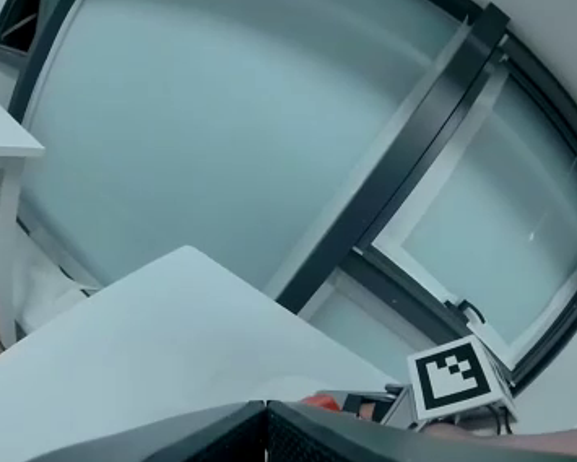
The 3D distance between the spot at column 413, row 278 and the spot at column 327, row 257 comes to 27.5cm.
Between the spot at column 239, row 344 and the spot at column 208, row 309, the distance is 7.0cm.
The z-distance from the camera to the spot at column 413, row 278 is 68.2cm.
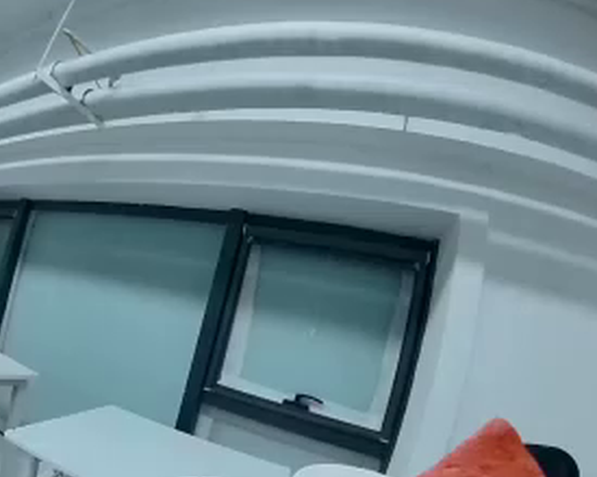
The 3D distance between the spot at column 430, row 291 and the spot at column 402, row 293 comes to 12.0cm.
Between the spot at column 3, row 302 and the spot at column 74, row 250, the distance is 72.8cm.
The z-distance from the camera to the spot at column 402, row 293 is 144.3cm.
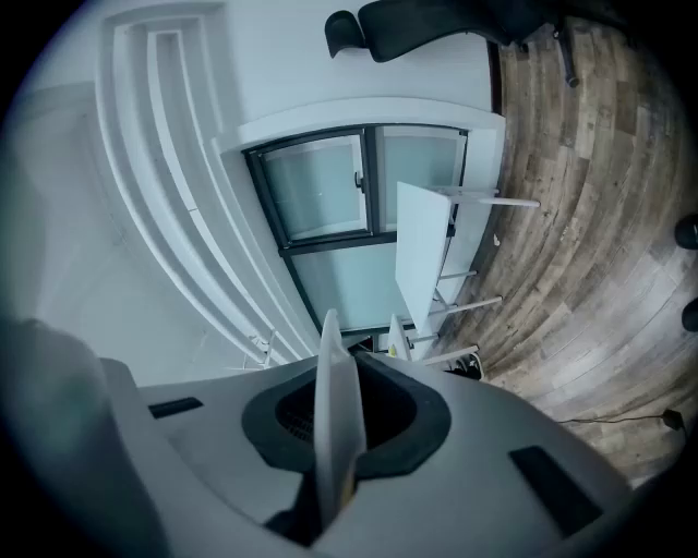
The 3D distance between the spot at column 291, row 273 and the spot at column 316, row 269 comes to 26.6cm.
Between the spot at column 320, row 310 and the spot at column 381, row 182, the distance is 168.9cm.
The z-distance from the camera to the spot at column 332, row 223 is 137.7cm.
